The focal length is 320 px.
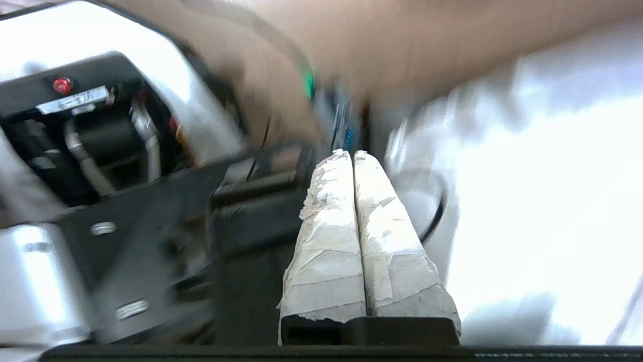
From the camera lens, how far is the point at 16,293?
313 mm

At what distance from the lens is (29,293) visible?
0.315 metres

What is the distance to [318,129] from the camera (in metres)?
0.977

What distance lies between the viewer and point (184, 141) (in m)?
0.719

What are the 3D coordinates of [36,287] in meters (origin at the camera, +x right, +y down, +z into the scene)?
(-0.283, 0.106, 0.316)

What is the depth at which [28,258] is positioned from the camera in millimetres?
314

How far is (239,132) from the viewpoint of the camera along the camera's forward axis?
731mm

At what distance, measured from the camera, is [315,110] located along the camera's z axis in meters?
0.959

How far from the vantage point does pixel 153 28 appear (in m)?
0.632

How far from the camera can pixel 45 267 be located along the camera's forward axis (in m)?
0.318
